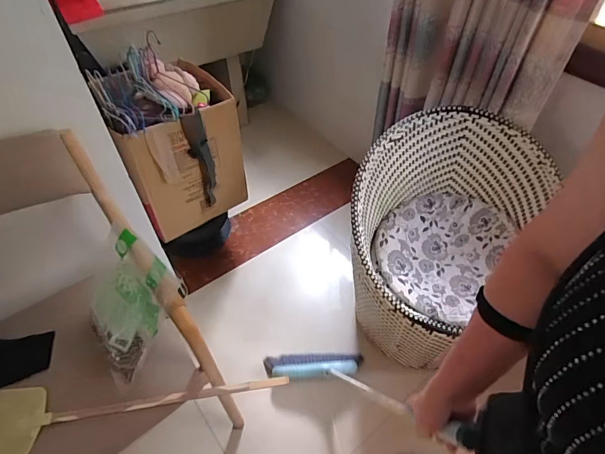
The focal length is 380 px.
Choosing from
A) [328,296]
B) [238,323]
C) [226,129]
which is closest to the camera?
[226,129]

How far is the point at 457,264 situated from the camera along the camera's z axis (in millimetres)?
1144

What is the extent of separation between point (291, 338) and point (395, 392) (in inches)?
16.33

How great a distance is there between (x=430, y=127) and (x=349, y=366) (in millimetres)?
817

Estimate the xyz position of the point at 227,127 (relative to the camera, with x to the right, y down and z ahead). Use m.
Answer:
(-0.240, -0.329, 1.276)

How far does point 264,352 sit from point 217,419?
26.1 cm

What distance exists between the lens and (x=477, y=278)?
1099mm

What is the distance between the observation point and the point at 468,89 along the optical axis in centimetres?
116.8

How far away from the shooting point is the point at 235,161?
4.549 ft

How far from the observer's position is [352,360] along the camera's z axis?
128.3 centimetres

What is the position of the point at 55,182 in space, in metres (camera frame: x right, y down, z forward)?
(-0.524, -0.096, 0.862)

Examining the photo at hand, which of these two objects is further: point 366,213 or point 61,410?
point 366,213

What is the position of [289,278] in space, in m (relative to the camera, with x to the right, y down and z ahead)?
(-0.045, 0.212, 1.589)

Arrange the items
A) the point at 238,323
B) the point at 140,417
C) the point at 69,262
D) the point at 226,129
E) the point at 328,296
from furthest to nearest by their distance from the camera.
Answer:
1. the point at 328,296
2. the point at 238,323
3. the point at 226,129
4. the point at 69,262
5. the point at 140,417

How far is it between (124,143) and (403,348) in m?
1.02

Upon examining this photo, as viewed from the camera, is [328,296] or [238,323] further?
[328,296]

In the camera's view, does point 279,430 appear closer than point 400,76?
Yes

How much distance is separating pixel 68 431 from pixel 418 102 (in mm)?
1414

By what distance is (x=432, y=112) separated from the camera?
3.672 ft

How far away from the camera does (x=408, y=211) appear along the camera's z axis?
4.025ft

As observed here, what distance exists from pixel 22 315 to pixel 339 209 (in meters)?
1.23

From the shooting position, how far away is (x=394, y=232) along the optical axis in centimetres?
118.7

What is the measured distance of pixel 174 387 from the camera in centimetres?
86.7
